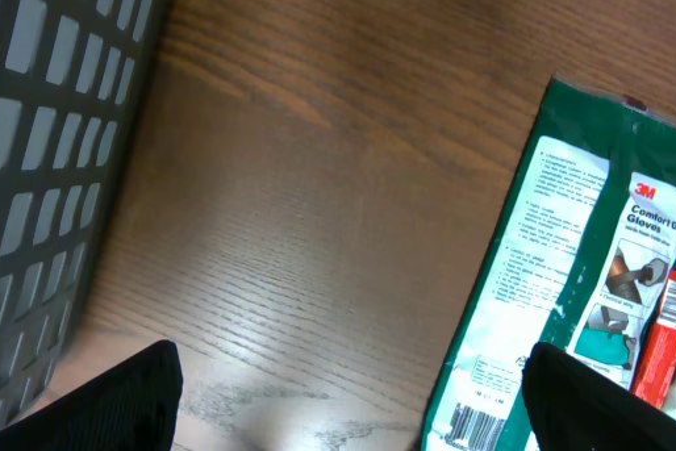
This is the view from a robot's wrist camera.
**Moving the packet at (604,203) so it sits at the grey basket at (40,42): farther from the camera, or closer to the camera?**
closer

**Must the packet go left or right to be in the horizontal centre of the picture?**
left

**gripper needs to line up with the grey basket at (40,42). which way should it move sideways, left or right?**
left

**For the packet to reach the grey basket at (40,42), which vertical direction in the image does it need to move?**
up

